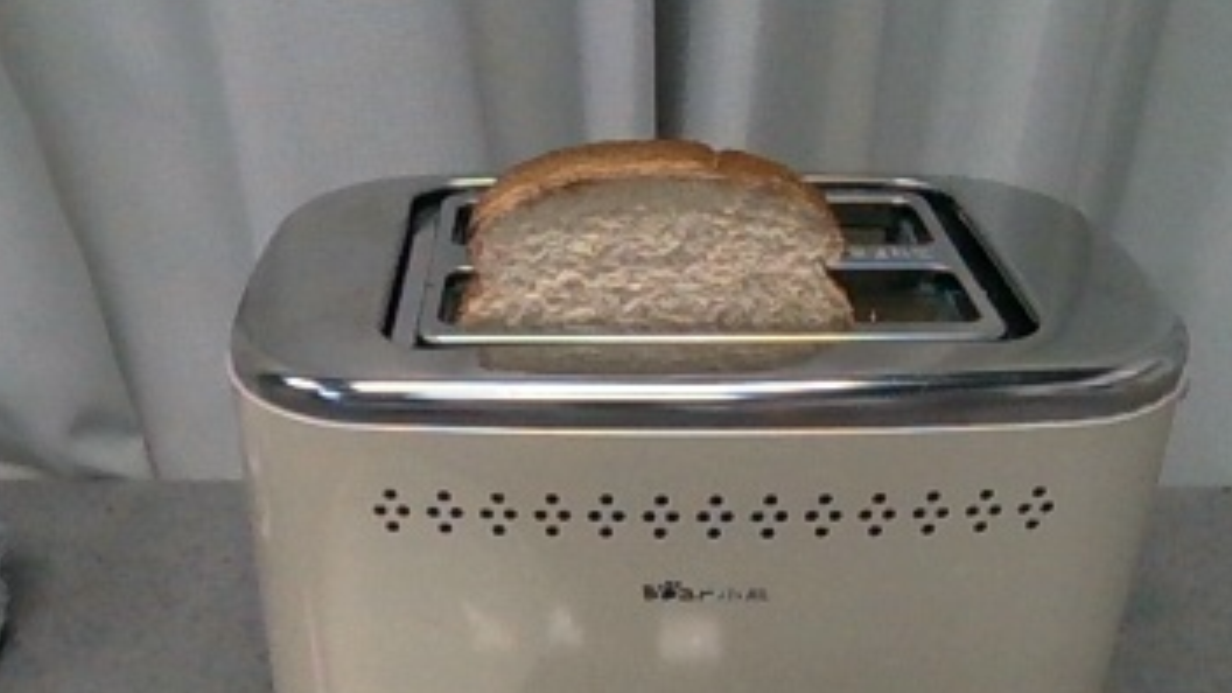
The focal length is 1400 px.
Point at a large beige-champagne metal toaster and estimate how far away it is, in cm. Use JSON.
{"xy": [705, 631], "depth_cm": 36.8}
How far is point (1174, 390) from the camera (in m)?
0.34
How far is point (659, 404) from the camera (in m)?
0.33
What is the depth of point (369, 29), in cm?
52.8
